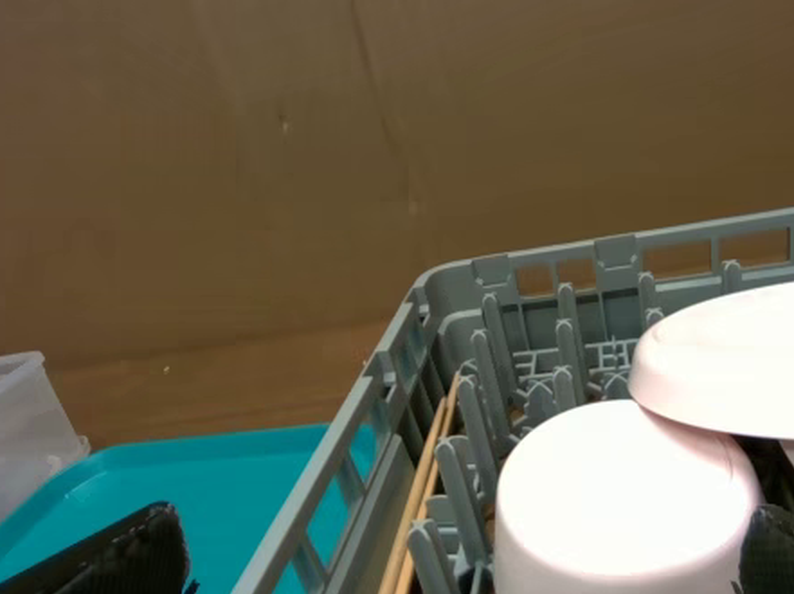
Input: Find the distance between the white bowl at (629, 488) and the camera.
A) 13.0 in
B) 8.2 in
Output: B)
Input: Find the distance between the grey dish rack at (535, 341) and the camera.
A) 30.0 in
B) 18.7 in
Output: B)
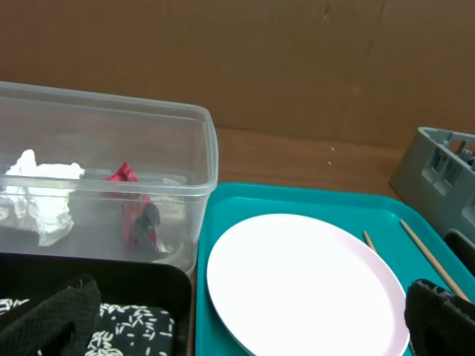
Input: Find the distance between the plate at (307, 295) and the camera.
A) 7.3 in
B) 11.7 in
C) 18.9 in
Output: B)
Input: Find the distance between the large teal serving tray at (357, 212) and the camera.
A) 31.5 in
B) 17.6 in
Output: B)
